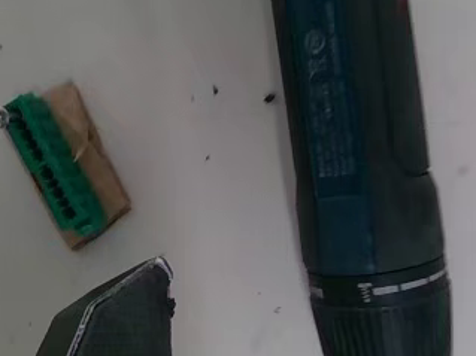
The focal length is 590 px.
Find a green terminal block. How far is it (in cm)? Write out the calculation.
Location: (69, 194)
Edge pixels: (16, 98), (91, 236)
Apparent size = √((91 - 16)² + (236 - 98)²) = 157 px
True size ≈ 4.5 cm
Distance = focal length × true size / apparent size = 590 × 4.5 / 157 = 16.9 cm
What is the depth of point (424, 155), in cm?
14.0
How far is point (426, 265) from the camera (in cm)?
14.1
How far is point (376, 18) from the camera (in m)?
0.131
